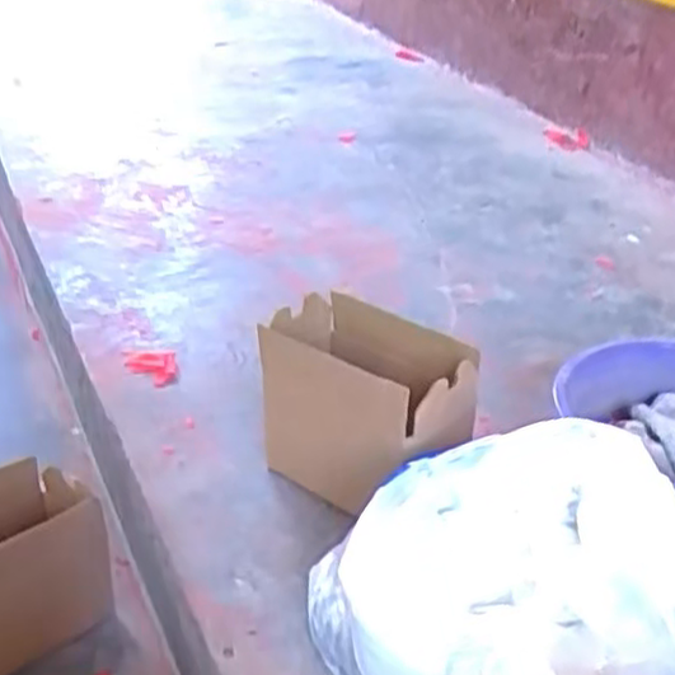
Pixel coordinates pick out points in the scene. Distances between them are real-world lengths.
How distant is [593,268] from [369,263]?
0.35 meters

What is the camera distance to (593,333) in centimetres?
124.0

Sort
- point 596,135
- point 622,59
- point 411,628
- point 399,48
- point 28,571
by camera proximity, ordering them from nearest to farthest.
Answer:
point 411,628
point 28,571
point 622,59
point 596,135
point 399,48

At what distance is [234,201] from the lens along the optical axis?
1.68 meters

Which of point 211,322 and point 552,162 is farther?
point 552,162

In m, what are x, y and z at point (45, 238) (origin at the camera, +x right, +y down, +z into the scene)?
(-0.522, -0.176, 1.624)

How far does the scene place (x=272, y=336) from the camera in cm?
88.0

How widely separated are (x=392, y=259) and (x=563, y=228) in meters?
0.36

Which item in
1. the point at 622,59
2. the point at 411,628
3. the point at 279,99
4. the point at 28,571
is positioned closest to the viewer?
the point at 411,628

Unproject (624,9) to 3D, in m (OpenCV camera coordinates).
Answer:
(0.520, -0.592, 1.642)

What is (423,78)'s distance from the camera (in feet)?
7.33

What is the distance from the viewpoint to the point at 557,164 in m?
1.78

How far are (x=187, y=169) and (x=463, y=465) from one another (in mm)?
1180

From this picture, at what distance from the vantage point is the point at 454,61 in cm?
221.3

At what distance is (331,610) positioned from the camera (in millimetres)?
759

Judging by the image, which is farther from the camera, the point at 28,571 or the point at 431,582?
the point at 28,571

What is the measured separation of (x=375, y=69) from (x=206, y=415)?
1497 mm

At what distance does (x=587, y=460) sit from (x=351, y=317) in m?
0.31

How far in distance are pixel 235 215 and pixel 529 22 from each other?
813 mm

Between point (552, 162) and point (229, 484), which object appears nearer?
point (229, 484)

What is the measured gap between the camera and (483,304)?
1.33 m

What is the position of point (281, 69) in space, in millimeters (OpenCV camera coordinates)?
(-145, -698, 2381)

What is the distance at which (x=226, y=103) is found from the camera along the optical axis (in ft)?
7.24
